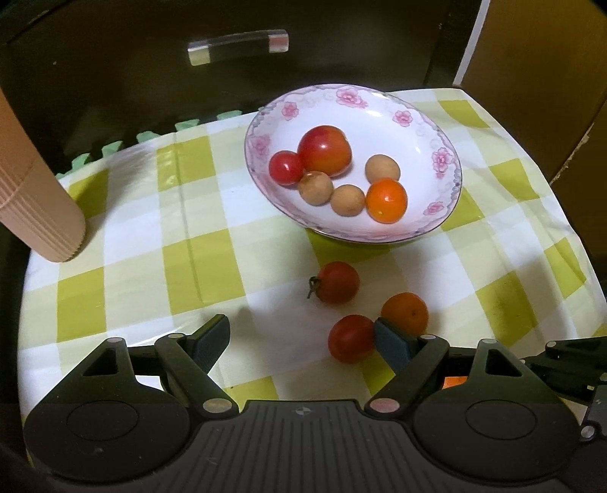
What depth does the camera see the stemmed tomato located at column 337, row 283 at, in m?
0.177 metres.

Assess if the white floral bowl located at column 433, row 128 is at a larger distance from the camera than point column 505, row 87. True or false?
False.

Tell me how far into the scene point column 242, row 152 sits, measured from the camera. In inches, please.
9.7 inches.

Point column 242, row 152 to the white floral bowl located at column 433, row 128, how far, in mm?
183 millimetres.

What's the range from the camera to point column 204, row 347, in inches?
4.4 inches.

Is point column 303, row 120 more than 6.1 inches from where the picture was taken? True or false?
True.

